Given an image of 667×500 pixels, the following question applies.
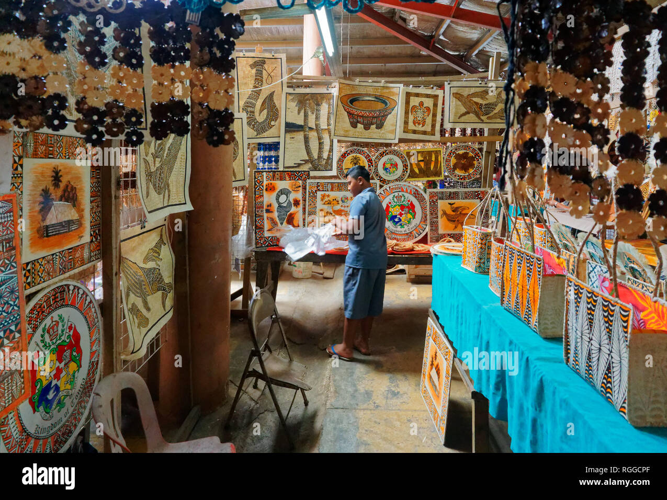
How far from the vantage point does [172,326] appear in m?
2.92

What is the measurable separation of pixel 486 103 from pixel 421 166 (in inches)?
38.4

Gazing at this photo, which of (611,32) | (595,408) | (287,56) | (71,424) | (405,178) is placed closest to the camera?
(611,32)

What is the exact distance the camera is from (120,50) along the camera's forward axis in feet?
3.57

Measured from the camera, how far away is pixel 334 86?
4219mm

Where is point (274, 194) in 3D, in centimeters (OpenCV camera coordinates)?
(-66, -62, 471)

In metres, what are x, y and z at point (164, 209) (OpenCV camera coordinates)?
(-0.87, -0.21, 2.17)

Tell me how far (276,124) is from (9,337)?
11.3ft

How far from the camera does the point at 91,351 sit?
5.77ft

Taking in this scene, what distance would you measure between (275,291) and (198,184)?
2169 millimetres

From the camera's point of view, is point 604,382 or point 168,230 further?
point 168,230

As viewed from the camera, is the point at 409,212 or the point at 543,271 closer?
the point at 543,271

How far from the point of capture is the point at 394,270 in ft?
23.2

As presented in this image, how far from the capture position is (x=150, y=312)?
2.31m

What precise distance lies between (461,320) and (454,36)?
5212mm

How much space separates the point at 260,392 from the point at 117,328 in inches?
77.7

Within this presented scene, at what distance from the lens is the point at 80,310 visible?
1676mm

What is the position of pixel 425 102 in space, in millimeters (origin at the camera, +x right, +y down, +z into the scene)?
(937, -1512, 4264)

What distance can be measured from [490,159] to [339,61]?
8.62 feet

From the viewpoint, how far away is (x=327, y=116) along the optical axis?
14.1ft

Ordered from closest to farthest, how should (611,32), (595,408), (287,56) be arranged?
(611,32) → (595,408) → (287,56)

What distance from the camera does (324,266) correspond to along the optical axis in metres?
7.97

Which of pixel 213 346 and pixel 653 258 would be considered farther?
pixel 213 346
